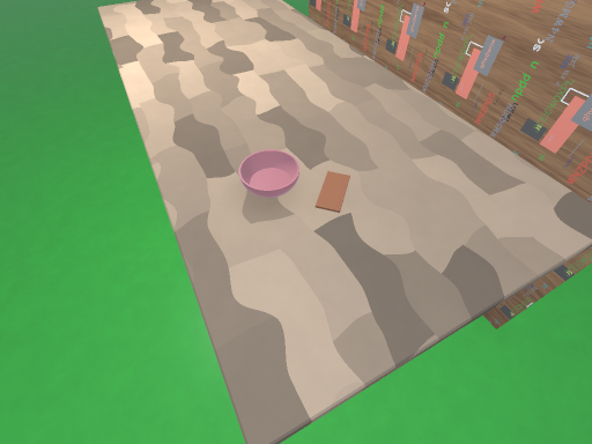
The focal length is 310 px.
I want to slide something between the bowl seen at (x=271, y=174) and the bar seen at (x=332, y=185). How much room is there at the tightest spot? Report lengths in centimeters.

3.5cm

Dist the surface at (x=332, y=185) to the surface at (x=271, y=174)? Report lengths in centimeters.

8.9cm

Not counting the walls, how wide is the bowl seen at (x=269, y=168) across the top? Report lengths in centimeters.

7.7cm

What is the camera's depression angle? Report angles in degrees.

51 degrees

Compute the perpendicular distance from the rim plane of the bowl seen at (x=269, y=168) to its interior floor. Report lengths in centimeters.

2.3cm

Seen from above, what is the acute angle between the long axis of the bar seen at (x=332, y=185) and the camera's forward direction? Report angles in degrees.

18 degrees

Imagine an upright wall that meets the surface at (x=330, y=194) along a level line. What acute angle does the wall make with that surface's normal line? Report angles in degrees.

0 degrees

